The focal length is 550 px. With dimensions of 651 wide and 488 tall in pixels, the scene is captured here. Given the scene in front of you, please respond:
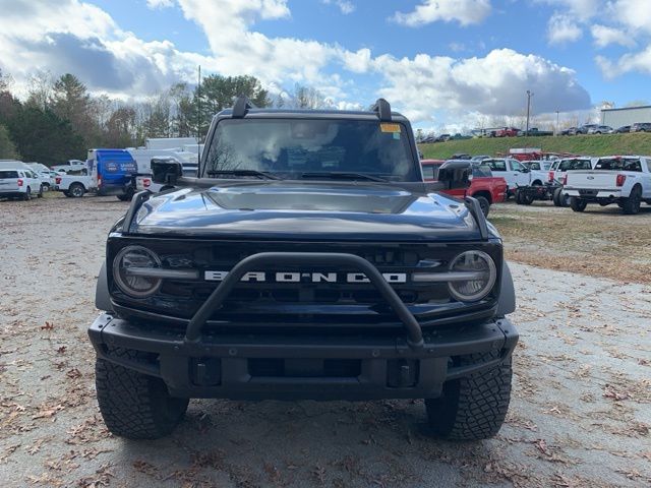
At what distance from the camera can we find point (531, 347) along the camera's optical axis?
4.98 meters

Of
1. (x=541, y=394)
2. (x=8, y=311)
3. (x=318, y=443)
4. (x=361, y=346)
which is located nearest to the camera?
(x=361, y=346)

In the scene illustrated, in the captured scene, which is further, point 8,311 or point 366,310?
point 8,311

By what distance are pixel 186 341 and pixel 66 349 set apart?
2895 mm

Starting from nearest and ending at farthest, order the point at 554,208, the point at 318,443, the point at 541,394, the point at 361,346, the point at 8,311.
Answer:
the point at 361,346, the point at 318,443, the point at 541,394, the point at 8,311, the point at 554,208

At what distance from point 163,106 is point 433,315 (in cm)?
7391

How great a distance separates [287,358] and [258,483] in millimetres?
861

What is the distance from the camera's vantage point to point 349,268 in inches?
95.1

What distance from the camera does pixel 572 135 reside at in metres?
62.4

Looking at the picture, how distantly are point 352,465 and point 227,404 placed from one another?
1.09 meters

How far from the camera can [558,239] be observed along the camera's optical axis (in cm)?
1241

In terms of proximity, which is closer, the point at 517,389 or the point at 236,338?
the point at 236,338

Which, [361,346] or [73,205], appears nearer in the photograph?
[361,346]

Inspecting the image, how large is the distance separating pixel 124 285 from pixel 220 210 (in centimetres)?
57

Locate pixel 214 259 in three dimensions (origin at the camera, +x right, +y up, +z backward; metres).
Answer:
(-0.50, -0.07, -2.48)

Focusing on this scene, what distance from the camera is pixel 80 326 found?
211 inches

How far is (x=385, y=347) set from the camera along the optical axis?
2.37 m

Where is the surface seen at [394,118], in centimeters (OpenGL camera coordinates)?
(54, 99, -433)

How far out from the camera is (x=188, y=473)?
2.85 m

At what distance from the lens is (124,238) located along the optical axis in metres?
2.53

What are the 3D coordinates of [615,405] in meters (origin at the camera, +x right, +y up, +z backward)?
(2.01, -1.12, -3.80)

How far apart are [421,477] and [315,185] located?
184cm

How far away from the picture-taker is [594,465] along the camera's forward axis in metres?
3.03
